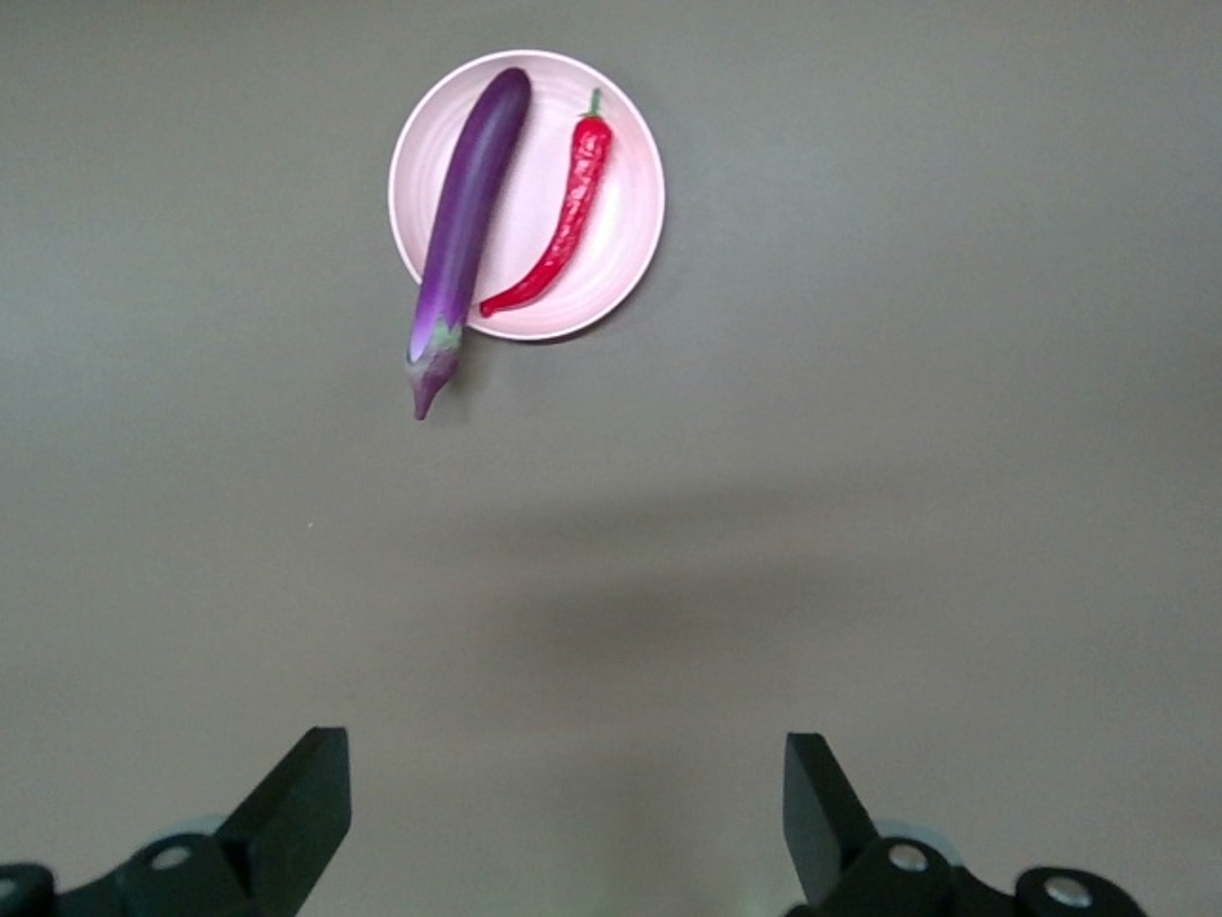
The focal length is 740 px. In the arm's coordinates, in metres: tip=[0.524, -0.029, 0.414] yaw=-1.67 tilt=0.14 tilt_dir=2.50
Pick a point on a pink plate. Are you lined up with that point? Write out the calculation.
Pink plate: at (615, 239)
Going straight down, the gripper lands at: (643, 433)
Gap right in the image: about -0.017 m
Gap up in the image: about 0.145 m
Image right, in the arm's axes = (cos(yaw), sin(yaw)) = (cos(-1.67), sin(-1.67)) = (-0.099, -0.995)
Image up, in the arm's axes = (-sin(yaw), cos(yaw)) = (0.995, -0.099)
Move = gap right * image right + gap up * image up = -0.017 * (-0.099, -0.995) + 0.145 * (0.995, -0.099) = (0.146, 0.003) m
Target = tip + move = (0.524, -0.029) + (0.146, 0.003) = (0.670, -0.026) m
Distance to move = sqrt(0.146^2 + 0.003^2) = 0.146 m
Lined up (within 0.02 m)? 0.146 >= 0.02, so no
